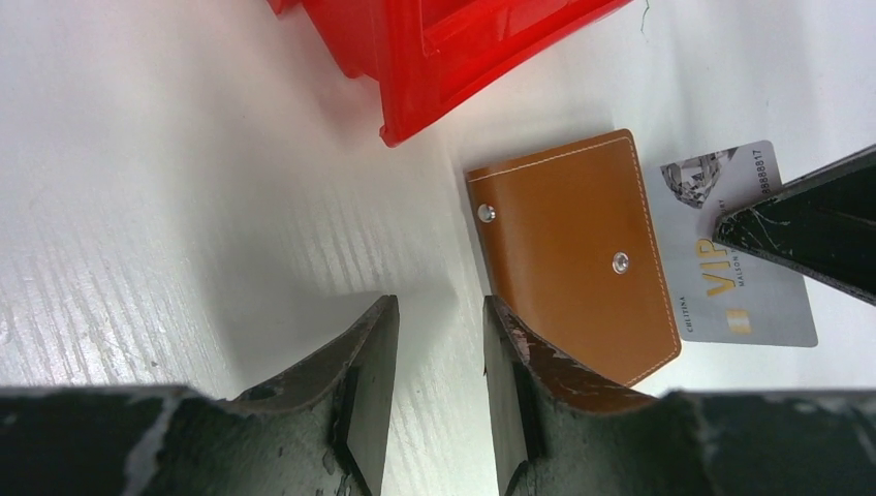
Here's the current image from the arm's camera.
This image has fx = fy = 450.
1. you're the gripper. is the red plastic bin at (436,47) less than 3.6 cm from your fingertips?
No
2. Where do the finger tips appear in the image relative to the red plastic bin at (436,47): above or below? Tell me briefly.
In the image, the finger tips are below the red plastic bin at (436,47).
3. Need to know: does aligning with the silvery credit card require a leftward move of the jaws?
No
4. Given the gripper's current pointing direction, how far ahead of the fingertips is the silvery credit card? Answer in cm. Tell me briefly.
About 2.2 cm, forward only.
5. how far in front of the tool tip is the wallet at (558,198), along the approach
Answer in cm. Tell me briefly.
4.3 cm more.
